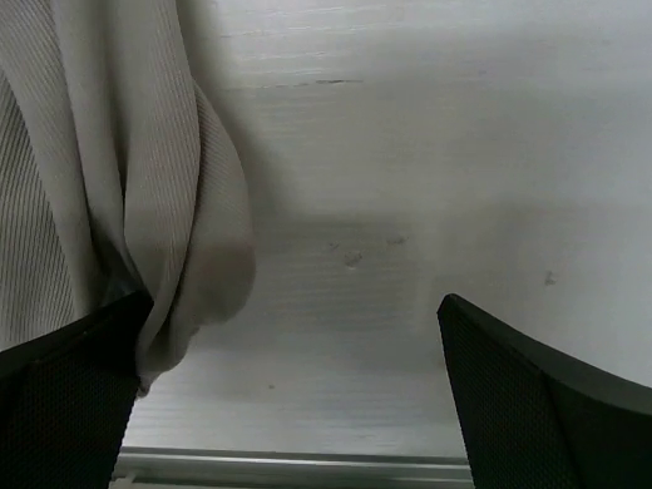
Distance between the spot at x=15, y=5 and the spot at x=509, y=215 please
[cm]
Approx. 13.5 cm.
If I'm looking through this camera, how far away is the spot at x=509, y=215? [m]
Approx. 0.147 m.
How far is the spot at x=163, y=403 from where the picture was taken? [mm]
Approx. 202 mm.
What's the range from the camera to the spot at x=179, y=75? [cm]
Approx. 11.1 cm.
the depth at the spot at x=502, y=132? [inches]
Approx. 5.3 in.
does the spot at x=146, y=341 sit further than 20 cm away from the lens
No.
